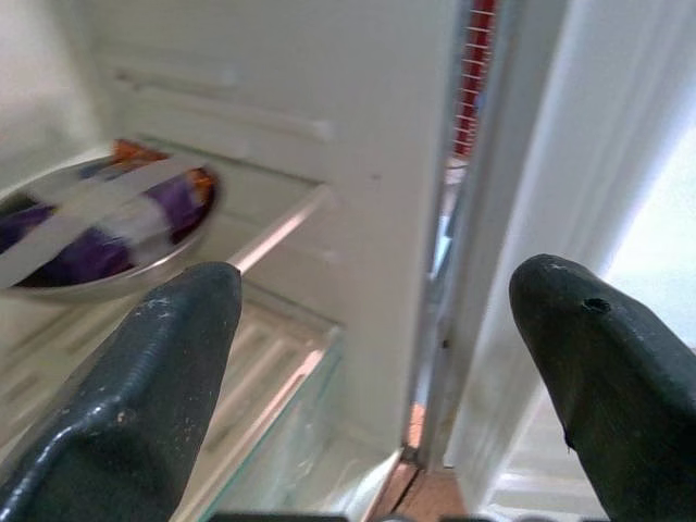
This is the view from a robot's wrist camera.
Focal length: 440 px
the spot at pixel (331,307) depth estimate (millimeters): 474
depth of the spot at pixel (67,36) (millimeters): 388
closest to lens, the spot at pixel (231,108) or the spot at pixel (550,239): spot at pixel (550,239)
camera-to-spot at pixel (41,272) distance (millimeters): 253
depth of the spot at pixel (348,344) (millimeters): 499
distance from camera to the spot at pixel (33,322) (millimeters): 436
